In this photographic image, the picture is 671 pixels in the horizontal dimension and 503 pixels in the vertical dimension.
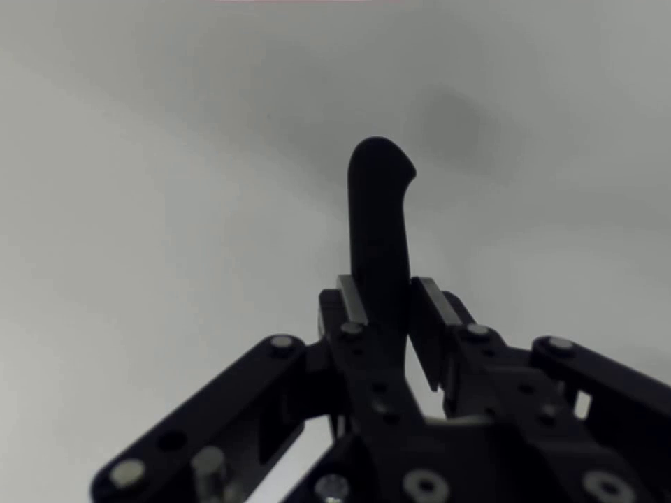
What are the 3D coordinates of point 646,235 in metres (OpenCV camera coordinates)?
(0.138, -0.007, 0.228)

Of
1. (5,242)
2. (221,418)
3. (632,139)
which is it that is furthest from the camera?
(632,139)

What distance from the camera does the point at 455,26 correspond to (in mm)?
211

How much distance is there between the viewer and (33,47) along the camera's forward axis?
194mm

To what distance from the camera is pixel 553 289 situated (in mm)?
226

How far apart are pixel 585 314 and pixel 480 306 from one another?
0.157 feet

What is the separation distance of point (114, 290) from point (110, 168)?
0.179 ft

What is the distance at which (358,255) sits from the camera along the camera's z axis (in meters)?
0.175

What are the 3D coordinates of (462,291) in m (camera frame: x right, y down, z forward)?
(0.057, 0.018, 0.222)

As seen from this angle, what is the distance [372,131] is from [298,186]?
4.1 centimetres

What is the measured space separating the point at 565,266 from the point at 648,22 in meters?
0.111

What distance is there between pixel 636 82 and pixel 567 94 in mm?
30

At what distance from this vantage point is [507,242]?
0.729 feet

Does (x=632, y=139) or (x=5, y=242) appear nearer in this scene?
(x=5, y=242)

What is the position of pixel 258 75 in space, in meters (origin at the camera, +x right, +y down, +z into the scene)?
(-0.033, -0.076, 0.205)

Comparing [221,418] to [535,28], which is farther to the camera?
[535,28]

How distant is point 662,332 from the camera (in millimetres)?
233

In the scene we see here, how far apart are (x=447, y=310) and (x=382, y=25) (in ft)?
0.426

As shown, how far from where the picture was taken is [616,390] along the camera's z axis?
112mm

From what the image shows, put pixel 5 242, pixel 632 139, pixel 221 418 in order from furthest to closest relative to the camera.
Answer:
pixel 632 139, pixel 5 242, pixel 221 418

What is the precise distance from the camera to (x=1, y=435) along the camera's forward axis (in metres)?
0.209

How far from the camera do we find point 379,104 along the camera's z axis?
21.1cm
